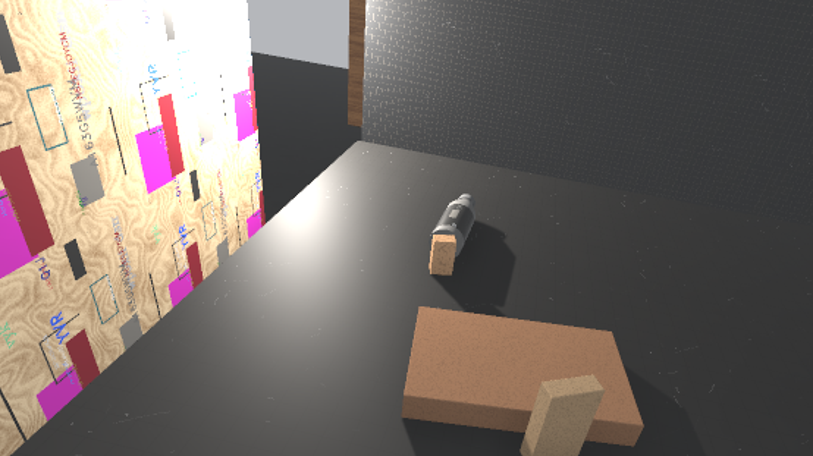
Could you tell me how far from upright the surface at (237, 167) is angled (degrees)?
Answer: About 0°.
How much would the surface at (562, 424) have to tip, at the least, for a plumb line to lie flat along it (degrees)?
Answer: About 0°.
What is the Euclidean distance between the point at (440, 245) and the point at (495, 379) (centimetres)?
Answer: About 23.1 centimeters.
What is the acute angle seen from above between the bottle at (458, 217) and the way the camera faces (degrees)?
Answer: About 15°.
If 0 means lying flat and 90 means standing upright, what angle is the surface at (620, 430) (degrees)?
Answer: About 88°.
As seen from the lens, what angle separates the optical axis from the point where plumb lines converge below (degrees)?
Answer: About 62°.
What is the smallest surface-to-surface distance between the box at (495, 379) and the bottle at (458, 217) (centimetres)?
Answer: About 15.6 centimeters.
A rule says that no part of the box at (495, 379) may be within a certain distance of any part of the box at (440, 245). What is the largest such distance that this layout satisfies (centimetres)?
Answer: About 11.5 centimeters.
